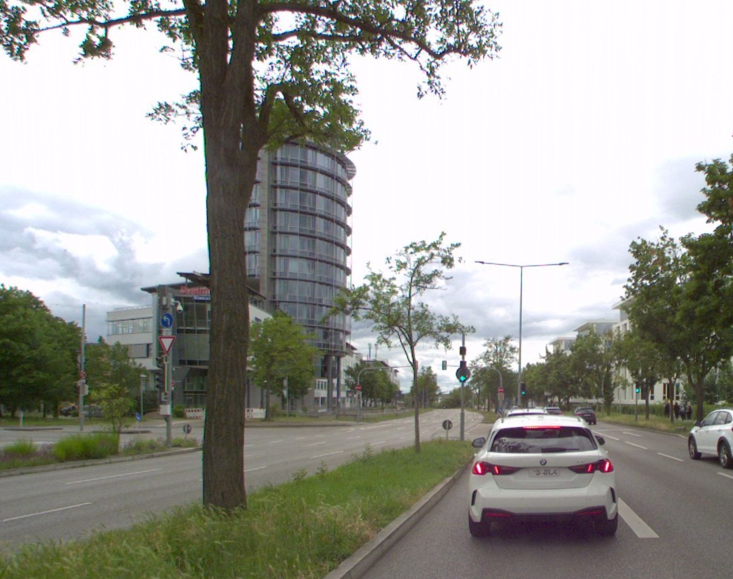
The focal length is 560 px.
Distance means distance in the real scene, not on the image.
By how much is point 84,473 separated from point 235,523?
1350 cm

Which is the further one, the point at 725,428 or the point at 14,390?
the point at 14,390

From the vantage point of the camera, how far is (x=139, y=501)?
36.1 feet

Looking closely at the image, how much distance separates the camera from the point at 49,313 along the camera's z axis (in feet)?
231

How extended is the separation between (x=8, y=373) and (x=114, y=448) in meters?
41.0

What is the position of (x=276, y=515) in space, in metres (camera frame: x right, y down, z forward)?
(-1.00, 2.52, 6.50)

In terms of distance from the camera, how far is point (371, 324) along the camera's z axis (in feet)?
48.9

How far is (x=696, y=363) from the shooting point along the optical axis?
90.3ft

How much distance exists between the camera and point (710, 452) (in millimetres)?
12449

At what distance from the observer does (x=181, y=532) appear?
5214mm

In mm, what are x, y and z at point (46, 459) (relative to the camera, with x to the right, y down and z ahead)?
(-8797, 5006, 18601)

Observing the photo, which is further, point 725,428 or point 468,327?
point 468,327

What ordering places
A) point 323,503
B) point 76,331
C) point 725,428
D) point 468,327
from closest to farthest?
point 323,503
point 725,428
point 468,327
point 76,331

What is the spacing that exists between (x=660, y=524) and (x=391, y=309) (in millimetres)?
9950

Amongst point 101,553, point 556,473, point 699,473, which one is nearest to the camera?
point 101,553

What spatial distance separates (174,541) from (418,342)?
11468 millimetres

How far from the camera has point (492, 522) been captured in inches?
224

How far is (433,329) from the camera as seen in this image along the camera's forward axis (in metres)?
15.4

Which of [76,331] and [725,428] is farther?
[76,331]

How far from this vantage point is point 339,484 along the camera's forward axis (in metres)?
9.74

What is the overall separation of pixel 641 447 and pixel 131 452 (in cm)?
1826

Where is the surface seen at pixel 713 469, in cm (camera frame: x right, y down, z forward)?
(809, 400, 1117)

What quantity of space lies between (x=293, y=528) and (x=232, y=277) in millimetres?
2797
